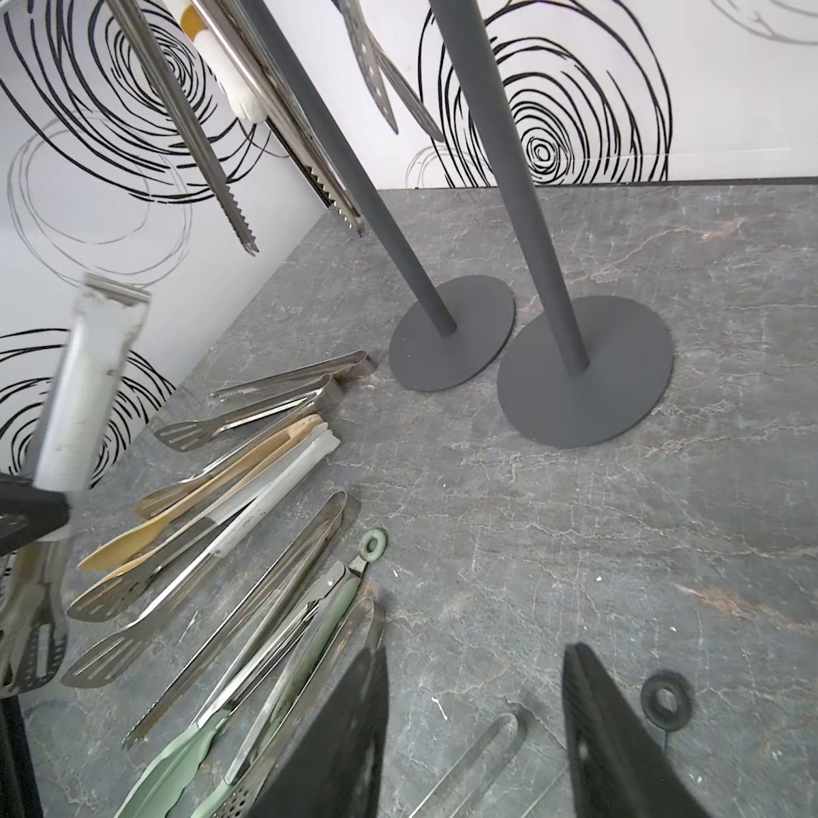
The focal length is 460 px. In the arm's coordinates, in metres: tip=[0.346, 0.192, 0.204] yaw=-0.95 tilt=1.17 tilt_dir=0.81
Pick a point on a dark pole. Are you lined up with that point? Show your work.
Dark pole: at (479, 95)
Where the gripper would land if lowered straight down: (625, 744)
Offset right in the image ≈ 0.010 m, after correcting for the viewing angle (in raw pixels, the point is left of the landing spot)
Offset up in the image ≈ 0.223 m
Image right, in the arm's axes = (cos(yaw), sin(yaw)) = (cos(-0.95), sin(-0.95)) = (0.582, -0.813)
Image up, in the arm's axes = (-sin(yaw), cos(yaw)) = (0.813, 0.582)
Move = offset right × image right + offset up × image up = 0.010 × (0.582, -0.813) + 0.223 × (0.813, 0.582) = (0.187, 0.122) m
Goal = tip + move = (0.346, 0.192) + (0.187, 0.122) = (0.533, 0.314) m
Distance to move = √(0.187² + 0.122²) = 0.223 m
Lined up (within 0.02 m)? 0.223 ≥ 0.02, so no
